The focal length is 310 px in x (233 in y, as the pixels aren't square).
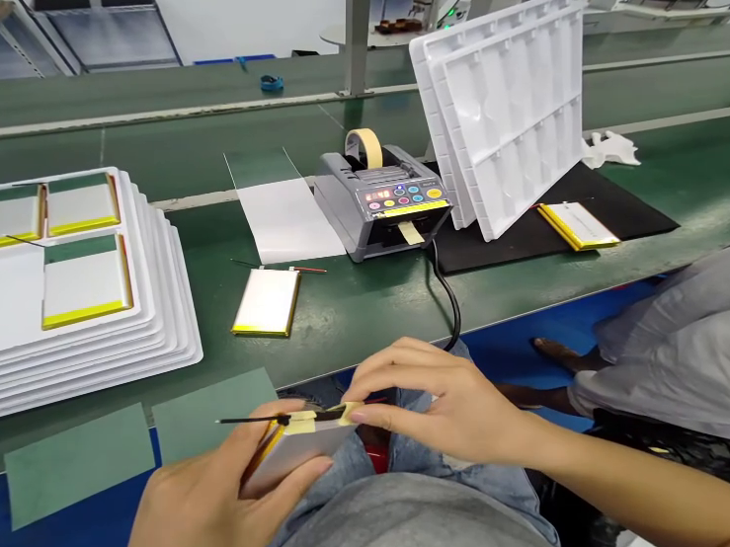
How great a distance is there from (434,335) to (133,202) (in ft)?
1.387

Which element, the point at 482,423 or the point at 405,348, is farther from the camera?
the point at 405,348

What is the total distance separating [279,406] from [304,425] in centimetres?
2.0

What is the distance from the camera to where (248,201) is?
52.2 centimetres

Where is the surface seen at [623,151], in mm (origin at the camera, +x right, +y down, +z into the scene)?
(539, -336, 706)

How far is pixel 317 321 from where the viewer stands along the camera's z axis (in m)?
0.383

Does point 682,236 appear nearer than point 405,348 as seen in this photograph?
No

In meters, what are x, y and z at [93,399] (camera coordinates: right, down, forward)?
(-0.292, 0.179, 0.304)

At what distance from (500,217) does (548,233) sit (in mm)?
91

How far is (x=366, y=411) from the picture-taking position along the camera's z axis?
0.631ft

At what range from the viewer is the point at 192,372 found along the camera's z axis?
1.078 feet

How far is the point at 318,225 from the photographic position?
485mm

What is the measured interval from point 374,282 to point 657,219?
0.513 m

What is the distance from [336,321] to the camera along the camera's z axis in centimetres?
38.7

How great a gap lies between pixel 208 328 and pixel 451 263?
0.345 m

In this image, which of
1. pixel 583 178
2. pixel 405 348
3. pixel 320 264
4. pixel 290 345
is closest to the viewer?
pixel 405 348

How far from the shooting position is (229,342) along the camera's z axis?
0.353m

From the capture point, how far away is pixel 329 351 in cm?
35.9

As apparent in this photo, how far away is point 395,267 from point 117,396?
15.45 inches

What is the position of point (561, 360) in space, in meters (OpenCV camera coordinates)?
(0.698, 0.416, 1.147)

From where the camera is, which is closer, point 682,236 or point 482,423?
point 482,423

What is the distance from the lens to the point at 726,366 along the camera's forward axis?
1.264 feet

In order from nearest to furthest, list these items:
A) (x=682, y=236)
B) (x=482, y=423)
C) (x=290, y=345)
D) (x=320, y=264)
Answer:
(x=482, y=423) < (x=290, y=345) < (x=320, y=264) < (x=682, y=236)
